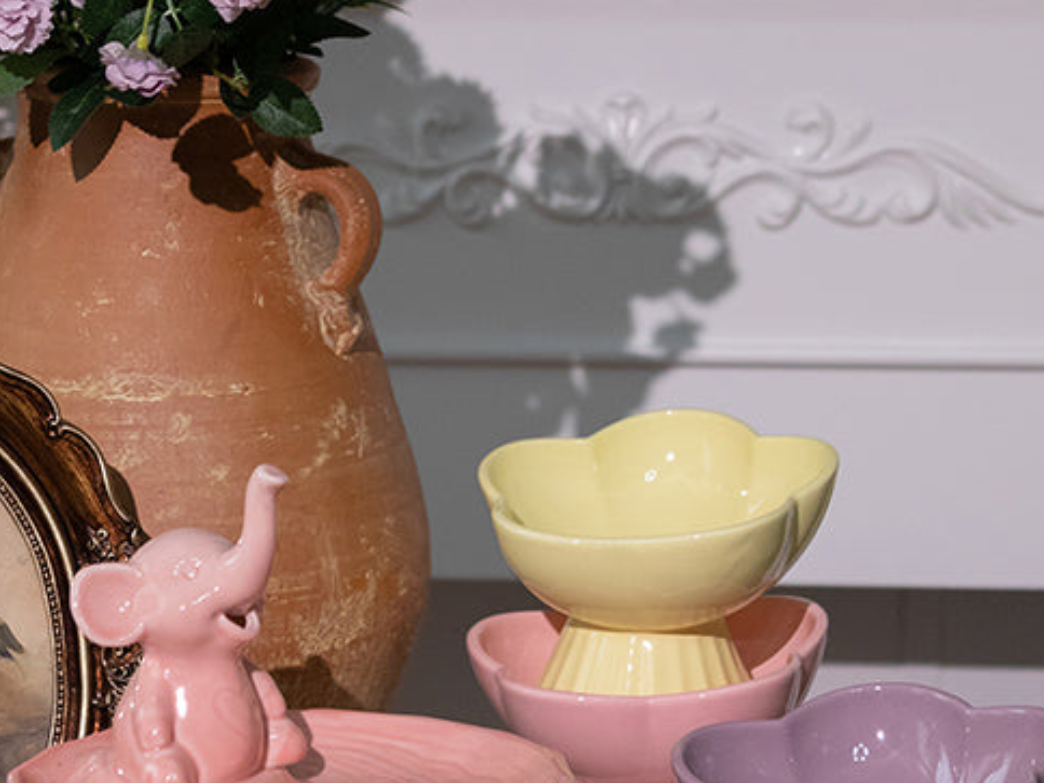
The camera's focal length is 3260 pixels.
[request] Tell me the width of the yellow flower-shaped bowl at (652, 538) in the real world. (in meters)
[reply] 0.134
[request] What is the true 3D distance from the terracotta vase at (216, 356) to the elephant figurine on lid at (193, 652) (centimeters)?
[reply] 21.3
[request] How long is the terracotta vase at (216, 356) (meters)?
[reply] 0.270
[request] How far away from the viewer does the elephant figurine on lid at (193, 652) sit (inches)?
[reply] 44.6
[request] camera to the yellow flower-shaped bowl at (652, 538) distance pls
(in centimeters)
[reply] 128.9
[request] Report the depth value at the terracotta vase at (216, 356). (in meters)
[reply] 1.313
